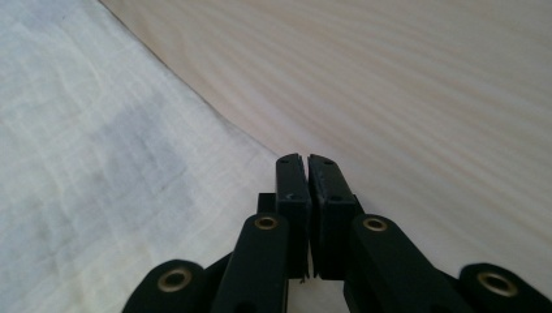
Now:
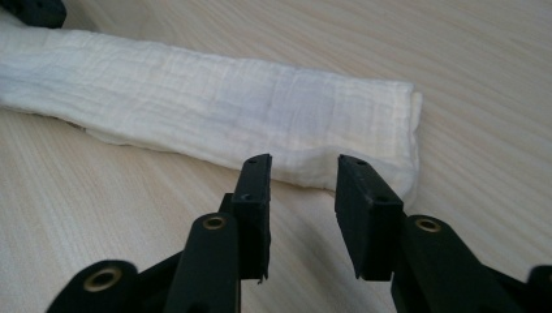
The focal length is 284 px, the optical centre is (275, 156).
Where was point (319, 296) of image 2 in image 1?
hidden
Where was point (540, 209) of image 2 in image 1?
[474, 141]
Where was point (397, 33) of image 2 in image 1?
out of view
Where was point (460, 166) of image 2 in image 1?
[401, 108]
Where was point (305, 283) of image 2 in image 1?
hidden
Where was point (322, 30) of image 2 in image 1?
out of view
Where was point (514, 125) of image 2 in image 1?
[455, 69]
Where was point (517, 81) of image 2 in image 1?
[459, 29]
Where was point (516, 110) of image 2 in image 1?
[457, 55]
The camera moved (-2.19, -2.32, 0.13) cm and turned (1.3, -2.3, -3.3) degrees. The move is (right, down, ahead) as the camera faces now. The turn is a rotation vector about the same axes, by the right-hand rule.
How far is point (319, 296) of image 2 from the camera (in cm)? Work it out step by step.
In image 1: hidden, so can't triangulate
Depth ≈ 11.7 cm
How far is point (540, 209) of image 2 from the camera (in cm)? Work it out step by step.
In image 1: (474, 141)
Lens distortion: small
With the camera's turn undone = (474, 141) rotated by (-1.3, 2.3, 3.3) degrees = (492, 159)
Disparity in y = 159 - 209 = -50 px
Pixels from centre = 159 - 156 = 3 px
Depth = (focal length * move down - pixels from centre * move ahead) / disparity = (284 * (-2.32) - 3 * 0.13) / (-50) = (-658.88 - 0.39) / (-50) = -659.27 / (-50) = 13.2 cm
